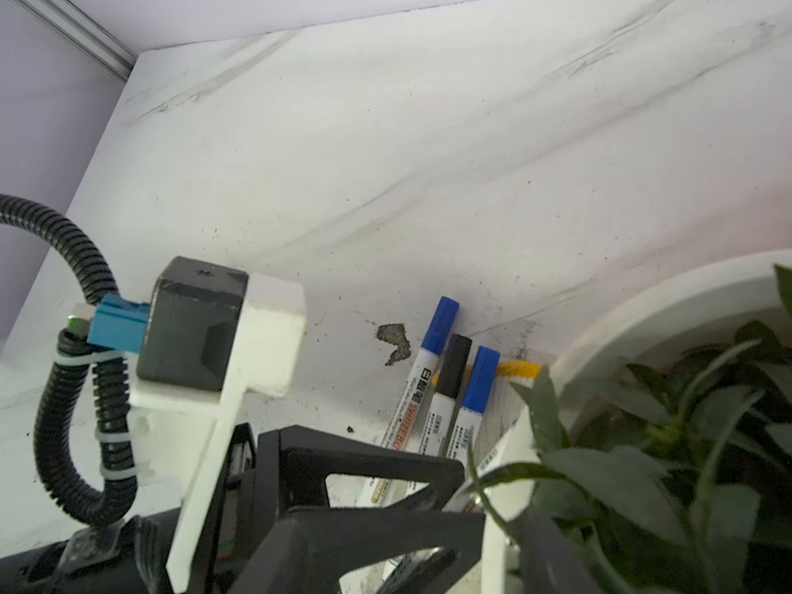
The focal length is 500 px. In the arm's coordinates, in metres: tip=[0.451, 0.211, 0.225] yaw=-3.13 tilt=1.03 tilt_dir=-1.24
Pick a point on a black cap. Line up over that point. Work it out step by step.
Black cap: pixel (458, 346)
Spot straight below the gripper: (589, 538)
Offset right in the image ≈ -0.054 m
Offset up in the image ≈ 0.095 m
Image right, in the arm's axes = (cos(yaw), sin(yaw)) = (cos(-3.13), sin(-3.13)) = (-1.000, -0.012)
Image up, in the arm's axes = (-sin(yaw), cos(yaw)) = (0.012, -1.000)
Move = offset right × image right + offset up × image up = -0.054 × (-1.000, -0.012) + 0.095 × (0.012, -1.000) = (0.055, -0.094) m
Goal = tip + move = (0.451, 0.211) + (0.055, -0.094) = (0.506, 0.117) m
Distance to move = √(0.055² + (-0.094)²) = 0.109 m
Lined up to begin with (within 0.02 m)? 0.109 ≥ 0.02, so no
